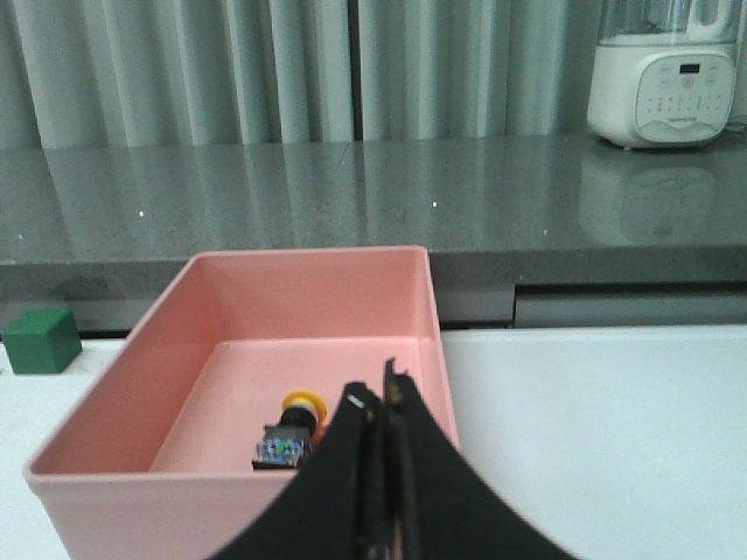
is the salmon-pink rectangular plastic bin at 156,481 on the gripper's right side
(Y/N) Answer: N
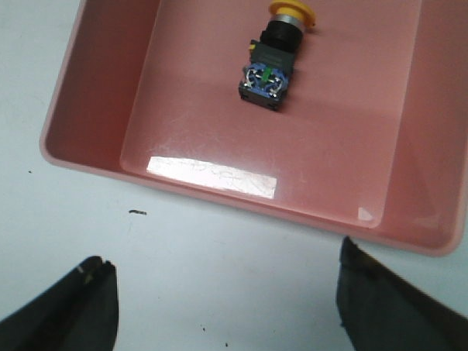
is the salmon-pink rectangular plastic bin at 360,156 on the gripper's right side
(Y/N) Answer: Y
